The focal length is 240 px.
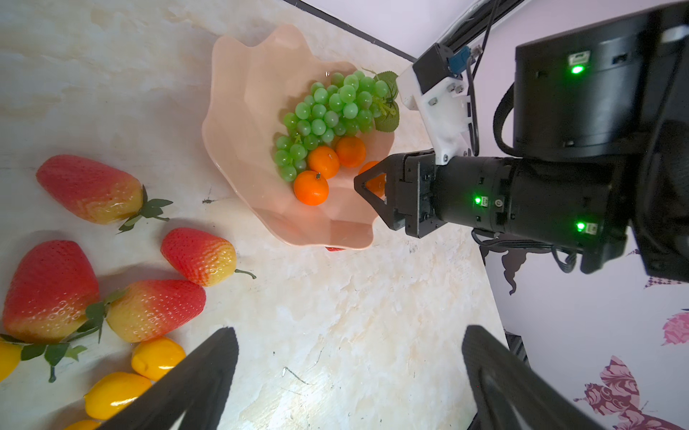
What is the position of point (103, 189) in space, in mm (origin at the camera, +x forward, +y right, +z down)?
(170, -173, -12)

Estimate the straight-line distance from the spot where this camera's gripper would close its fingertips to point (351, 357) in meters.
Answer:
0.238

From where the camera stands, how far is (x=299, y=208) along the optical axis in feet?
0.911

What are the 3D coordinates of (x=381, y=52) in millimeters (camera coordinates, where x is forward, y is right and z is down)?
(534, 78, -321)

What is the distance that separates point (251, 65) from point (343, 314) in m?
0.296

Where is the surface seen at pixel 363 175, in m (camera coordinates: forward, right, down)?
(0.269, 0.019, -0.032)

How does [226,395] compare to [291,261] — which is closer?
[226,395]

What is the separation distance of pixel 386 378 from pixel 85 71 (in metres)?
0.443

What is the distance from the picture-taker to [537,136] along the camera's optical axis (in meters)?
0.147

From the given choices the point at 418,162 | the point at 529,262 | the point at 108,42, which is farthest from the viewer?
the point at 529,262

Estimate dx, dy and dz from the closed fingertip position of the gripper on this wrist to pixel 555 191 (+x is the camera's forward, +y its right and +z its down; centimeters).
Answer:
(5.6, 13.2, -5.9)

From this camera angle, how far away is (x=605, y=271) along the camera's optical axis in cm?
49.6

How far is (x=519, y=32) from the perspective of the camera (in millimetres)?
565

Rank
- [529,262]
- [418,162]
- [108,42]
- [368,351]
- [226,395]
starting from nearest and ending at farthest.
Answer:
1. [226,395]
2. [418,162]
3. [108,42]
4. [368,351]
5. [529,262]

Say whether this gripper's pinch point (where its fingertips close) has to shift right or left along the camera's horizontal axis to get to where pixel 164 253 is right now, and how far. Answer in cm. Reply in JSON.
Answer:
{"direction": "left", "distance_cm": 15.0}

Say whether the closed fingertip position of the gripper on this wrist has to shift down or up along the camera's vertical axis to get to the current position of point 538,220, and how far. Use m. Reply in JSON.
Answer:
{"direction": "up", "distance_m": 0.042}

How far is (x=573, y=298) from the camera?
21.16 inches

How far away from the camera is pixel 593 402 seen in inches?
20.89

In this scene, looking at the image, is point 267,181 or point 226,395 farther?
point 267,181

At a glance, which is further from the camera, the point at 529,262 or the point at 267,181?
the point at 529,262

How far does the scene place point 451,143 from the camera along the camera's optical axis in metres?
0.210

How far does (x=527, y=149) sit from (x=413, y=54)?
2.094 feet

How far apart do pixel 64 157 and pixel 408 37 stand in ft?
2.224

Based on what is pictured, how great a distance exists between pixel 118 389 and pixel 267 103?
276 mm

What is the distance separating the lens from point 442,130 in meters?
0.210

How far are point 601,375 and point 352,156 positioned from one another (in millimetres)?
703

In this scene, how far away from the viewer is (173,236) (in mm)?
200
